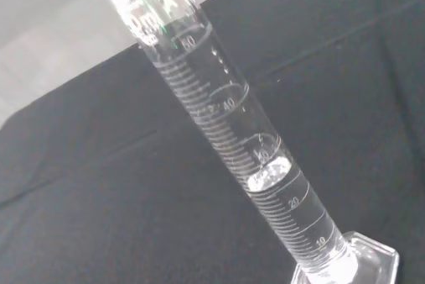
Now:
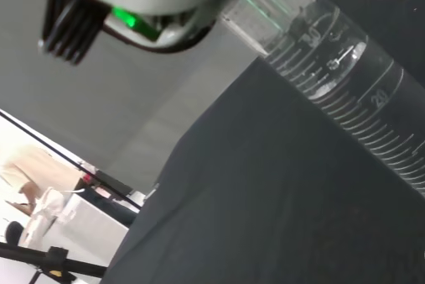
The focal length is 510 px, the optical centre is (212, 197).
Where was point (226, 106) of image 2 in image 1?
[77, 96]
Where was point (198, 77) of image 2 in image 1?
[28, 41]
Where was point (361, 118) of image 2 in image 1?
[279, 211]
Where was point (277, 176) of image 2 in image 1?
[146, 194]
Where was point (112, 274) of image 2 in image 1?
out of view
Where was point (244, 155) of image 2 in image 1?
[105, 161]
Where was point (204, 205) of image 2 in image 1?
[56, 201]
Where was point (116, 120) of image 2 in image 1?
out of view
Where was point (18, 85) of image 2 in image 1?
out of view
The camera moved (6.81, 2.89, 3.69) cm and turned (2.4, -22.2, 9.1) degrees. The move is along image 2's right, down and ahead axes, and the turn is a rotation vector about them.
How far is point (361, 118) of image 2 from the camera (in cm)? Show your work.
In image 1: (279, 211)
Lens distortion: small
With the camera's turn undone = (279, 211) rotated by (-2.4, 22.2, -9.1) degrees = (506, 206)
Parallax in x = 506 − 361 = 145 px
Pixels from centre = 506 − 212 = 294 px
Depth = (focal length × move right − pixels from centre × move ahead) ÷ parallax = (510 × 6.81 − 294 × 3.69) ÷ 145 = (3473.1 − 1084.86) ÷ 145 = 2388.24 ÷ 145 = 16.5 cm
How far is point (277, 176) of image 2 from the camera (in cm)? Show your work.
In image 1: (146, 194)
Lens distortion: small
With the camera's turn undone = (146, 194) rotated by (-2.4, 22.2, -9.1) degrees = (348, 210)
Parallax in x = 348 − 277 = 71 px
Pixels from centre = 348 − 212 = 136 px
Depth = (focal length × move right − pixels from centre × move ahead) ÷ parallax = (510 × 6.81 − 136 × 3.69) ÷ 71 = (3473.1 − 501.84) ÷ 71 = 2971.26 ÷ 71 = 41.8 cm
